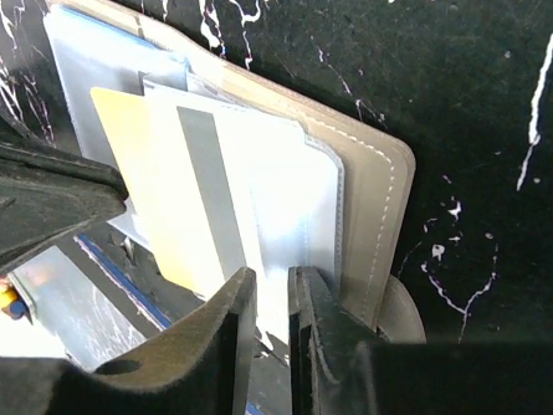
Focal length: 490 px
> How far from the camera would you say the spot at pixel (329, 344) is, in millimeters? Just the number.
83
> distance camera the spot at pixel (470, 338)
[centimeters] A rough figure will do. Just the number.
12
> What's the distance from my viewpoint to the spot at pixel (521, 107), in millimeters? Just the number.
84
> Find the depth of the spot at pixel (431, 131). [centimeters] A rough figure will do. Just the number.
10
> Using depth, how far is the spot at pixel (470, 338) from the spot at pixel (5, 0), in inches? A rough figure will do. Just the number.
10
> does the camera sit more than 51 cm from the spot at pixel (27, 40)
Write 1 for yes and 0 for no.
0
